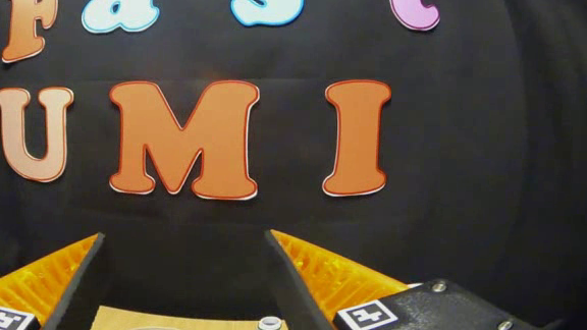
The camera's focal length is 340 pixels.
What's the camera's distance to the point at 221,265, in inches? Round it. 30 in
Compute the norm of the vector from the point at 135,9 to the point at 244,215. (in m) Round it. 0.61 m
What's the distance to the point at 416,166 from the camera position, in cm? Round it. 76 cm
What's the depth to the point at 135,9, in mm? 619 mm
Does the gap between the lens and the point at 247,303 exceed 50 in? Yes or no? no
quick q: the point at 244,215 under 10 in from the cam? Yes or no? no
